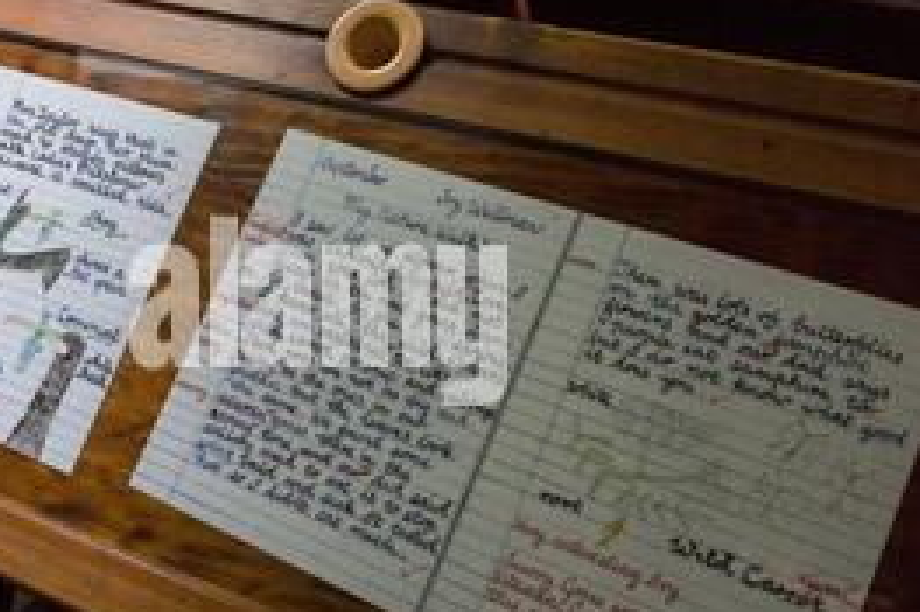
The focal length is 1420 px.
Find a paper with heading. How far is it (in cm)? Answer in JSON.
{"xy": [610, 477], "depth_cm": 67.1}
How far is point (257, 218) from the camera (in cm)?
76.1
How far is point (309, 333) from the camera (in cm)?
74.3
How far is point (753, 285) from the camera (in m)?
0.672
